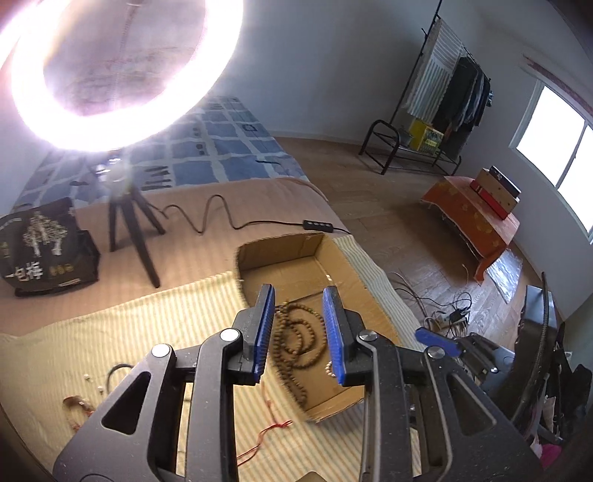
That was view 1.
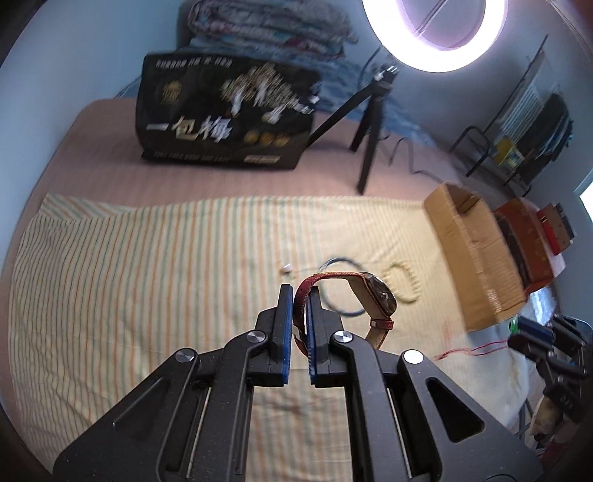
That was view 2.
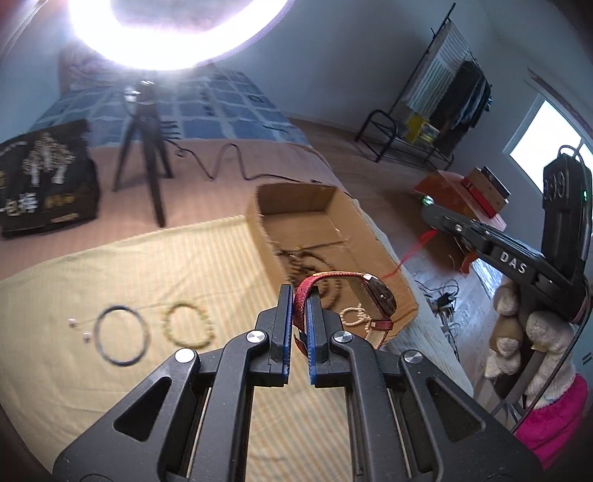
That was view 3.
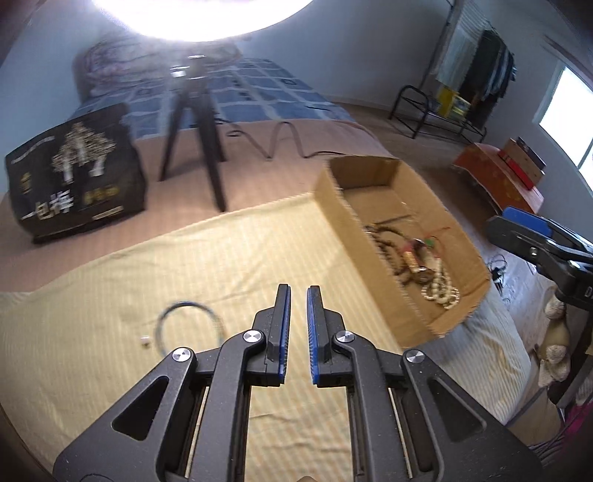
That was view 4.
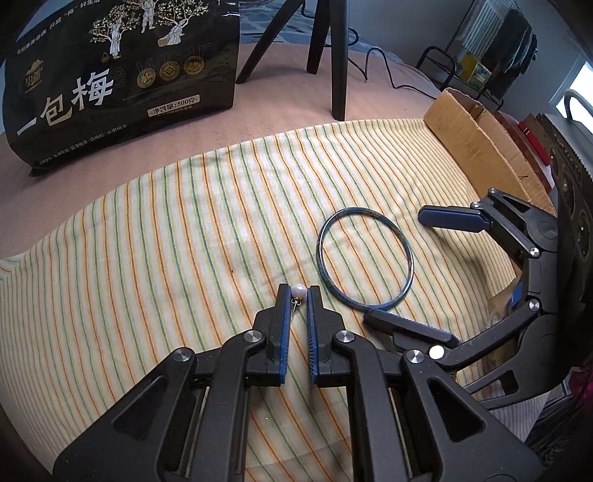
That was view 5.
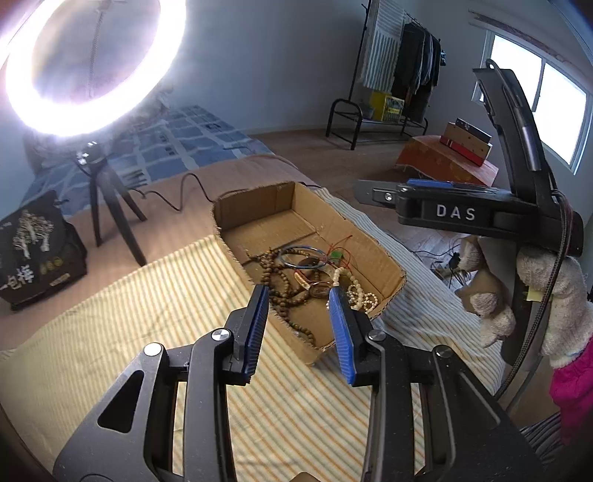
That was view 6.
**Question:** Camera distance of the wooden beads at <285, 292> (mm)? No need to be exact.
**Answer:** roughly 286 millimeters

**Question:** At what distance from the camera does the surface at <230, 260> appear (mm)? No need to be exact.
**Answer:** roughly 290 millimeters

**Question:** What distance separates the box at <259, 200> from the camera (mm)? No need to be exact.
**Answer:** roughly 382 millimeters

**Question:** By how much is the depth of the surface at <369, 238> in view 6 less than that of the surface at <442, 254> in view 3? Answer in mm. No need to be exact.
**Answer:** 904 millimeters

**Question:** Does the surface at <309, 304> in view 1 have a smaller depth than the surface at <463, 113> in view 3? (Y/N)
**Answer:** Y

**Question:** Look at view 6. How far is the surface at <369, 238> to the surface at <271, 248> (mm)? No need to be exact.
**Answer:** roughly 147 millimeters

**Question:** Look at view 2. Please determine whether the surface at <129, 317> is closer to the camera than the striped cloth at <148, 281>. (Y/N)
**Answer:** Y

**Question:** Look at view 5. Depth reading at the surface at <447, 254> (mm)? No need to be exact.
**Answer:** roughly 157 millimeters

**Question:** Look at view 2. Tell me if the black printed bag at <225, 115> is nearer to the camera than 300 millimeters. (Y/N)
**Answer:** Y

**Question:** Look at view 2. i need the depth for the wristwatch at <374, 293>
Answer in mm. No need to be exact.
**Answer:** roughly 118 millimeters

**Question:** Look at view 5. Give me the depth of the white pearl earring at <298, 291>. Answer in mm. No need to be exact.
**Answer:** roughly 119 millimeters

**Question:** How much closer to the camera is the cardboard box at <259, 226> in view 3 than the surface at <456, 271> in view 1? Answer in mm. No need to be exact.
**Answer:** 822 millimeters

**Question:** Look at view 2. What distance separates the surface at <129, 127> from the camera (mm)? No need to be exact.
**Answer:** roughly 284 millimeters

